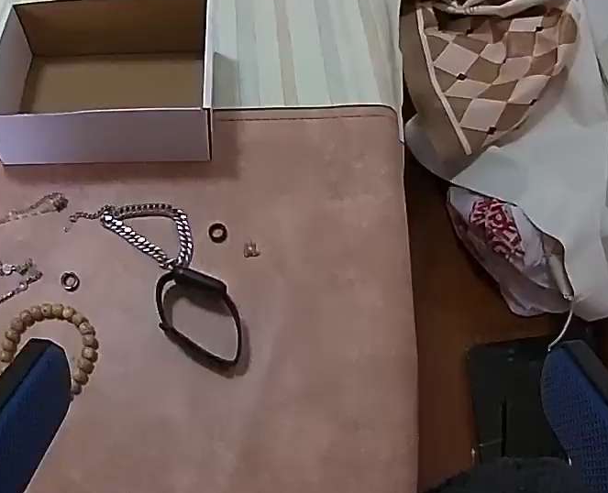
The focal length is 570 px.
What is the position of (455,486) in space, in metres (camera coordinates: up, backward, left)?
(-0.176, -0.375, -0.108)

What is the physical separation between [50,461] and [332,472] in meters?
0.192

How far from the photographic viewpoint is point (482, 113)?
2.679 ft

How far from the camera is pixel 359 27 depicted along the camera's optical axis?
519 millimetres

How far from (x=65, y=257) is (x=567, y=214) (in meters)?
0.639

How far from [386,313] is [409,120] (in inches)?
22.30

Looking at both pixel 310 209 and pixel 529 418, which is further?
pixel 529 418

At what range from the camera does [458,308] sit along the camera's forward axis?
0.901m

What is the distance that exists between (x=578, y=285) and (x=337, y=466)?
51.5 centimetres

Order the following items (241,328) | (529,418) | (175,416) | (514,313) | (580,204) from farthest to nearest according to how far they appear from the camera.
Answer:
(514,313), (529,418), (580,204), (241,328), (175,416)

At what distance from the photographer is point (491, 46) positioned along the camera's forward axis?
857 millimetres

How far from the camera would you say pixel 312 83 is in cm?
48.5

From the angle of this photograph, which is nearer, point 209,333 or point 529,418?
point 209,333

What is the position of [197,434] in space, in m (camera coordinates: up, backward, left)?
(-0.128, -0.363, 0.071)

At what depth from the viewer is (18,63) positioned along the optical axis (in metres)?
0.427

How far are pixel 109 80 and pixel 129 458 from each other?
0.314 m

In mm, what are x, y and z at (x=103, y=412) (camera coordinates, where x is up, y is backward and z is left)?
(-117, -360, 136)

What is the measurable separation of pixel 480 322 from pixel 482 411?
5.96 inches

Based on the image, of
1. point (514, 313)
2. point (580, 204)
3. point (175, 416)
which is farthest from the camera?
point (514, 313)

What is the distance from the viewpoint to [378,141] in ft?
1.539

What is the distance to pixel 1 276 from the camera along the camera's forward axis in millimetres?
387

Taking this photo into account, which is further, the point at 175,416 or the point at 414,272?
the point at 414,272

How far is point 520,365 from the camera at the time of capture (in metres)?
0.849
